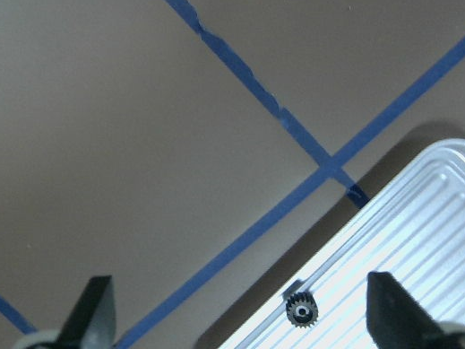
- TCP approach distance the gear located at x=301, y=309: 4.8in.
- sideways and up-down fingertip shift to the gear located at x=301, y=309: 2.1in right and 3.1in down.
